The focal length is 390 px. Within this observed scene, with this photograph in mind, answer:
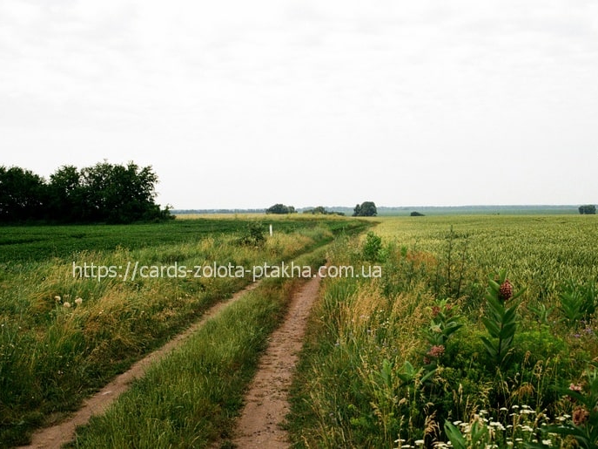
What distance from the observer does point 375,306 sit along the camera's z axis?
7961 millimetres

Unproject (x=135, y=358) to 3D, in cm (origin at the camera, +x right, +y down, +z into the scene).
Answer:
(-324, 266, 775)

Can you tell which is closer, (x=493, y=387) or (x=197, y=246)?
(x=493, y=387)

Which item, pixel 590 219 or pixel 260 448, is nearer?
pixel 260 448

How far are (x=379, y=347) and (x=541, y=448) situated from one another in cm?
312

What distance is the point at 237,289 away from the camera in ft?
45.7

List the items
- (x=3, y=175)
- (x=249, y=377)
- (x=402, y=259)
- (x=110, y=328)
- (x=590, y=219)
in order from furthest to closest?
(x=3, y=175) > (x=590, y=219) > (x=402, y=259) > (x=110, y=328) > (x=249, y=377)

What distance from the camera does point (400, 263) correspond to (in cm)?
1110

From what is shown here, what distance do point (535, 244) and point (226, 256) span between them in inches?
543

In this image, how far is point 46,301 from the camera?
9.11 m

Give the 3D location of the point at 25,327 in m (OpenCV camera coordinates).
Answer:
(-5.46, 2.05, 7.80)

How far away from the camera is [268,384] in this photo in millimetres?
6539

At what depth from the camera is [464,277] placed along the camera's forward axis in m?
9.57

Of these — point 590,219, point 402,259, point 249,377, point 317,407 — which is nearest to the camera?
point 317,407

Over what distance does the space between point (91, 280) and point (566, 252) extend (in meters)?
15.7

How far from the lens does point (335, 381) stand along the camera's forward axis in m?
5.71

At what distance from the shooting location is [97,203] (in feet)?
240

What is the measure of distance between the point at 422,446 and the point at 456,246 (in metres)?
15.4

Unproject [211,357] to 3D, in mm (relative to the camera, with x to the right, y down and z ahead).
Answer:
(-1548, 2347, 6901)

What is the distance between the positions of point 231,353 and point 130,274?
690 centimetres

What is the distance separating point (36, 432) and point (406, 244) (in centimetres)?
1709

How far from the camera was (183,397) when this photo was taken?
5397 millimetres

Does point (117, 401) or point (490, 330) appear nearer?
point (490, 330)
